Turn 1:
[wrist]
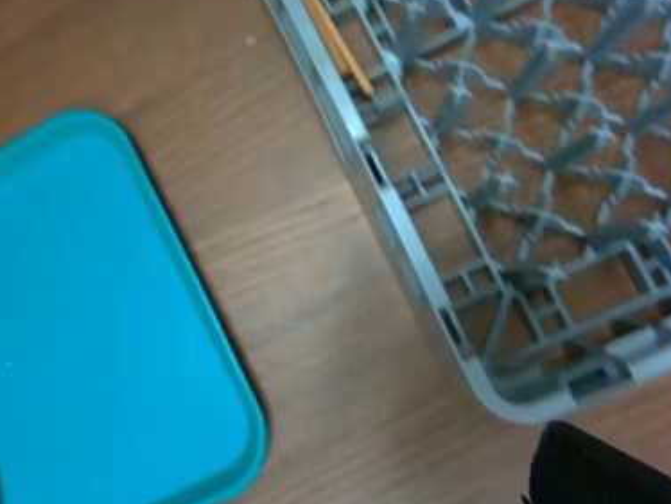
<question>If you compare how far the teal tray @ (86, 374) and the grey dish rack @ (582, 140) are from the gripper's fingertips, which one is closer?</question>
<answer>the grey dish rack</answer>
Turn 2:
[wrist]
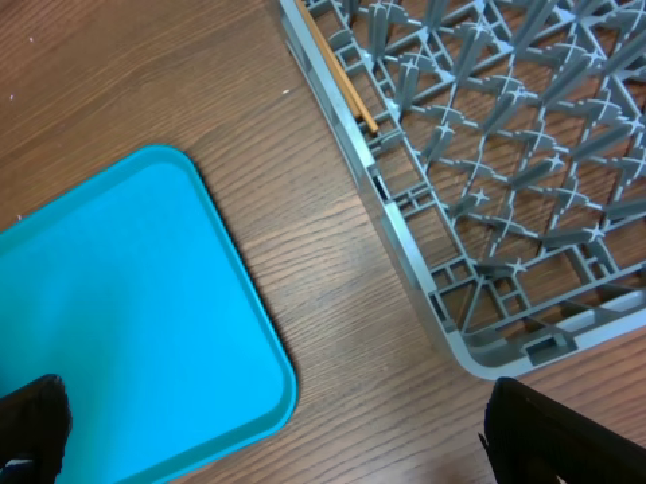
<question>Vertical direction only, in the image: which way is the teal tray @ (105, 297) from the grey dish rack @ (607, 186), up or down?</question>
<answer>down</answer>
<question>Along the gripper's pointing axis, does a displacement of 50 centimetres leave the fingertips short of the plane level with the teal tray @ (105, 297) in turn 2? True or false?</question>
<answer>false</answer>
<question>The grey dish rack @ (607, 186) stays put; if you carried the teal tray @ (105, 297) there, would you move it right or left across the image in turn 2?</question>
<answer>right</answer>
